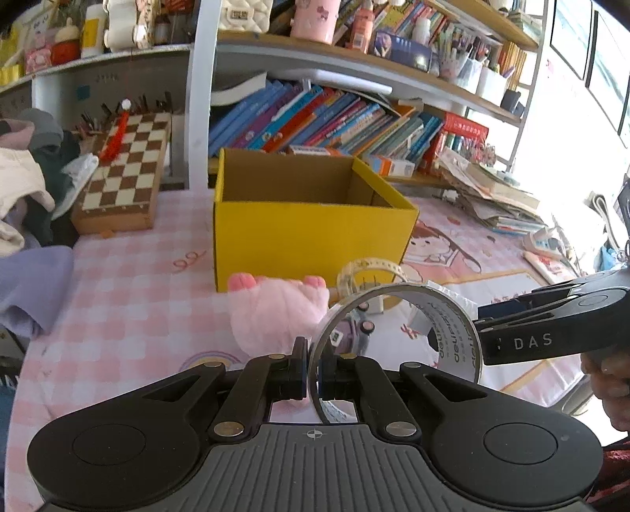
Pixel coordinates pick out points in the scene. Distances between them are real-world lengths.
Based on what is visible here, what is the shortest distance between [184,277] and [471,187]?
0.639m

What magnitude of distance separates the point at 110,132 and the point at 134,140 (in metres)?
0.070

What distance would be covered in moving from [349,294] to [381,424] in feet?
0.881

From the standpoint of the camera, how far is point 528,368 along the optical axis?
1.029ft

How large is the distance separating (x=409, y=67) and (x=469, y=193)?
359 millimetres

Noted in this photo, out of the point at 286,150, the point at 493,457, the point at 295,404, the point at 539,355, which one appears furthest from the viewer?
the point at 286,150

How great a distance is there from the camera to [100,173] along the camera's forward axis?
38.7cm

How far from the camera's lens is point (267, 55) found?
0.632 m

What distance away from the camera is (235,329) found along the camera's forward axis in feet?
0.727

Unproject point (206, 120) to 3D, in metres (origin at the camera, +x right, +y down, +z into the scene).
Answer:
(-0.210, -0.291, 0.482)

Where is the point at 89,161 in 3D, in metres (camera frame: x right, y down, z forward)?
(-0.398, -0.194, 0.376)

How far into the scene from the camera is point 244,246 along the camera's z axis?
0.310m

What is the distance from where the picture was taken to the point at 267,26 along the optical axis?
16.28 inches

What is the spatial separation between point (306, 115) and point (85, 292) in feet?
1.893

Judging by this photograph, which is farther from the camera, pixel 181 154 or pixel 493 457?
pixel 181 154

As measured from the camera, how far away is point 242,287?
0.224 metres

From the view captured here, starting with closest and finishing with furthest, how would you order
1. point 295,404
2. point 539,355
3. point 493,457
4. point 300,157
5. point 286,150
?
point 493,457
point 539,355
point 295,404
point 300,157
point 286,150

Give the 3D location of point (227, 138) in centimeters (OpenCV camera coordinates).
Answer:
(-20.0, -30.3, 59.7)

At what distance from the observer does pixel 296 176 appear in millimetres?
490

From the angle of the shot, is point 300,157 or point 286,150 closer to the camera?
point 300,157

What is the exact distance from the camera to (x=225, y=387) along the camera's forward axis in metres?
0.087

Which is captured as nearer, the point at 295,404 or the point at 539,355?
the point at 539,355

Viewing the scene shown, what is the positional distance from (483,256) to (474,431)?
1.928 ft
